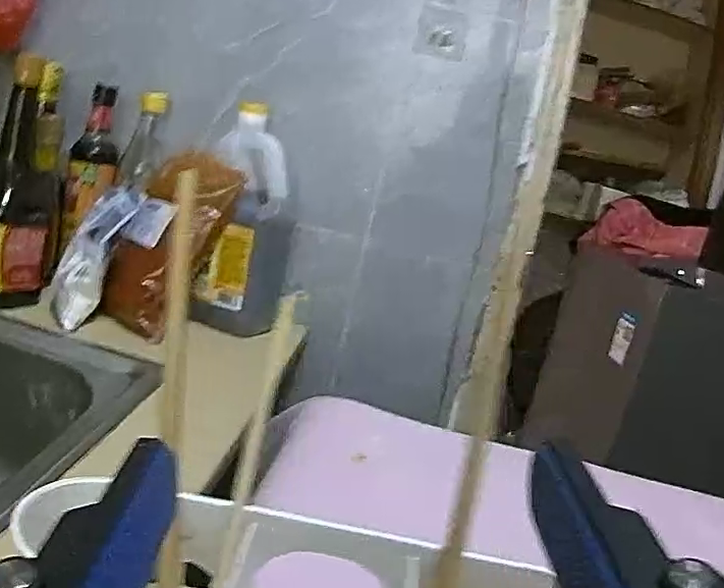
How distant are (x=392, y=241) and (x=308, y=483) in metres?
0.382

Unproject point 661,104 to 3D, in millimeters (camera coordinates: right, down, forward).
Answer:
(1002, -628, 1851)

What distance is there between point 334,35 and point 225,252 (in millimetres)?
286

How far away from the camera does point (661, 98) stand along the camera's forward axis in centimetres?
185.0

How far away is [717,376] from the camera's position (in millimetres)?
1108

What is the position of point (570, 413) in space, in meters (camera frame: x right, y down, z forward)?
(0.485, 0.276, 1.380)

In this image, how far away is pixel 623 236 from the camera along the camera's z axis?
1.701 m

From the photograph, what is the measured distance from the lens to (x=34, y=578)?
0.236 feet

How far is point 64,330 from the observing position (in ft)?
1.910

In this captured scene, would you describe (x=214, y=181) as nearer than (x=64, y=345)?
No

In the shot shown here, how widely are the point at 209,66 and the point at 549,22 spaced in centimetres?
41.5

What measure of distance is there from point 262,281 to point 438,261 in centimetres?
21.3

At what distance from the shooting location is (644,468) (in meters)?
1.158

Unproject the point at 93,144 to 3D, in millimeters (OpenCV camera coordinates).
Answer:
(-323, -180, 690)

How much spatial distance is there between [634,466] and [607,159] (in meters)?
1.094

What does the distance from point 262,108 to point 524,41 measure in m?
0.318

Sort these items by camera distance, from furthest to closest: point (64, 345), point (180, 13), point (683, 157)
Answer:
point (683, 157), point (180, 13), point (64, 345)

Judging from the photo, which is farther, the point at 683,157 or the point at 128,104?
the point at 683,157

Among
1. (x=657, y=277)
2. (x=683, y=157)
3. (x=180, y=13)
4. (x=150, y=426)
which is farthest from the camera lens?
(x=683, y=157)

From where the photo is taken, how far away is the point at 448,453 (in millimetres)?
504

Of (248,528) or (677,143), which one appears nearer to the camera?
(248,528)

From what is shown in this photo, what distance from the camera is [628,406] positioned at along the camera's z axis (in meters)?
1.125

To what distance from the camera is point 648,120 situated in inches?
72.92
